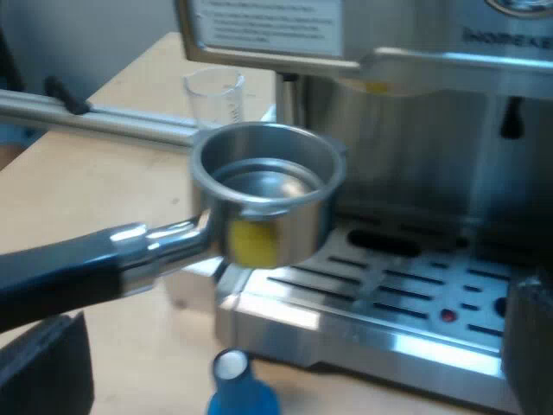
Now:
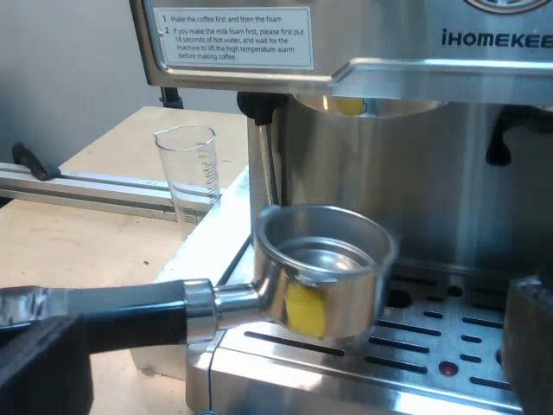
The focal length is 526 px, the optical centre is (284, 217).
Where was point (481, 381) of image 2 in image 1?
[478, 328]
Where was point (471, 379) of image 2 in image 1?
[468, 326]
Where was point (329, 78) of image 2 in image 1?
[355, 64]
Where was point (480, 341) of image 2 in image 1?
[482, 291]
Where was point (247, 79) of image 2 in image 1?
[278, 61]
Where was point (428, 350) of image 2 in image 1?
[431, 298]
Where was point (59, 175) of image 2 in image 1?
[91, 109]
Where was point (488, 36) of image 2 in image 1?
[507, 37]
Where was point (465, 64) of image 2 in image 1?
[482, 60]
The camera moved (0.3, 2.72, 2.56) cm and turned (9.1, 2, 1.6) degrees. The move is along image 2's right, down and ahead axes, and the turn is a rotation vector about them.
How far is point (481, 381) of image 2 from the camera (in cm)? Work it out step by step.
In image 1: (478, 328)
Lens distortion: small
Corrected for the turn = (478, 328) rotated by (-9.1, -2, -1.6) degrees = (470, 412)
Shift in y = 412 - 381 = 31 px
Pixels from centre = 412 - 217 = 195 px
Depth = (focal length * move down - pixels from centre * move ahead) / shift = (526 * 2.72 - 195 * 2.56) / 31 = (1430.72 - 499.2) / 31 = 931.52 / 31 = 30.0 cm
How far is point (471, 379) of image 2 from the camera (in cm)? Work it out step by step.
In image 1: (468, 326)
Lens distortion: small
Corrected for the turn = (468, 326) rotated by (-9.1, -2, -1.6) degrees = (460, 410)
Shift in y = 410 - 379 = 31 px
Pixels from centre = 410 - 217 = 193 px
Depth = (focal length * move down - pixels from centre * move ahead) / shift = (526 * 2.72 - 193 * 2.56) / 31 = (1430.72 - 494.08) / 31 = 936.64 / 31 = 30.2 cm
